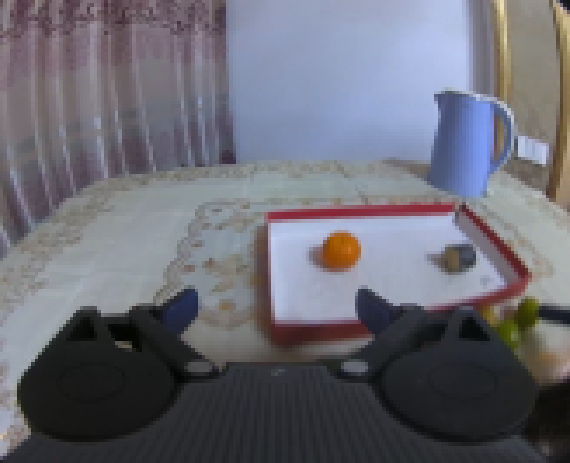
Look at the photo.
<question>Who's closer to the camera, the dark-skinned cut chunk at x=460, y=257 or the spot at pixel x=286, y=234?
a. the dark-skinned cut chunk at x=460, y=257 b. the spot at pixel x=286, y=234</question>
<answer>a</answer>
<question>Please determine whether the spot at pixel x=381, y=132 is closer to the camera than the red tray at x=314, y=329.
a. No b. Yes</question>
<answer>a</answer>
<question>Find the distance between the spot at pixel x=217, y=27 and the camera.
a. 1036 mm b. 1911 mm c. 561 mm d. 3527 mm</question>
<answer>a</answer>
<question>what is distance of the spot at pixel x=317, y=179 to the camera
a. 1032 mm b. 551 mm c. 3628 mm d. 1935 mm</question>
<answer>b</answer>
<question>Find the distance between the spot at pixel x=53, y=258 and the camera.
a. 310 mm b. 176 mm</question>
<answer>a</answer>
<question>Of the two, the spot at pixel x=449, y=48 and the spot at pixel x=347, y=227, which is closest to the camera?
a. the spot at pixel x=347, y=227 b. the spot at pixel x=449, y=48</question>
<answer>a</answer>
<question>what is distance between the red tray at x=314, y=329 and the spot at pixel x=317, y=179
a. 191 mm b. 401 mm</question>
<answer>b</answer>
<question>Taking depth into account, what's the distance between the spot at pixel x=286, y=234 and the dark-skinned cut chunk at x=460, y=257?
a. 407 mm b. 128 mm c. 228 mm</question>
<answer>c</answer>
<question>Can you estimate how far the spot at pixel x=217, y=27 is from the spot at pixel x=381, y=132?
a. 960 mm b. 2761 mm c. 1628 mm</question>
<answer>a</answer>
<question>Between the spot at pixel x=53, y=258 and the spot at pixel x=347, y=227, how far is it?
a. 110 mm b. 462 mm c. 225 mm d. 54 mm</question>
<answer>b</answer>
